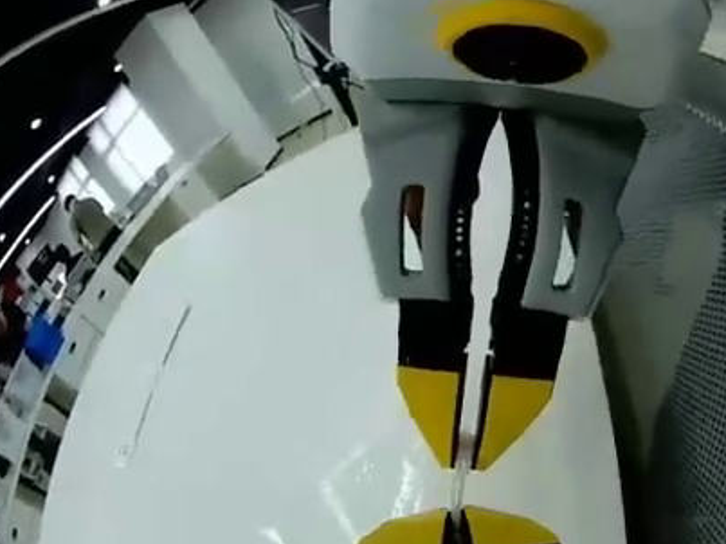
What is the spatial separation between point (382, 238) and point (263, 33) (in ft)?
18.126

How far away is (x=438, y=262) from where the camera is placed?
116 mm

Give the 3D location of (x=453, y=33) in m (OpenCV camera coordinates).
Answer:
(0.012, -0.041, 0.054)

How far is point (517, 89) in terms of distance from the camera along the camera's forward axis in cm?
7.9

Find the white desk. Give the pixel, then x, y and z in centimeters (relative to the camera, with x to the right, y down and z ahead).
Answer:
(222,494), at (-14.1, 19.3, 29.2)

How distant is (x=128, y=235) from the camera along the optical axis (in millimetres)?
2880

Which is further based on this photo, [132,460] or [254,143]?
[254,143]

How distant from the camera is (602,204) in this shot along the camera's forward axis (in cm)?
9.6

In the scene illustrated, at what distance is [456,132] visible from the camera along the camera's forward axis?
0.336 ft

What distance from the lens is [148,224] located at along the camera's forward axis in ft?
10.645

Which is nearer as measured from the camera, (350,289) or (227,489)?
(227,489)

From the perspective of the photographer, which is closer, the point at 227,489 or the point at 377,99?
the point at 377,99

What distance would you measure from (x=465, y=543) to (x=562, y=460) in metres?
0.127

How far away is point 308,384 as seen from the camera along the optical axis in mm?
325

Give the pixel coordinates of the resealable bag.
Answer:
[458,480]

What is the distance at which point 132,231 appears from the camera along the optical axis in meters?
2.908

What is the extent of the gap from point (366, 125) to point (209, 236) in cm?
82.7

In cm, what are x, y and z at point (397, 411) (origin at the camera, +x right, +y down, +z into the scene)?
(2.2, 9.8, 25.6)

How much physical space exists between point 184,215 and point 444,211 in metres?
3.524
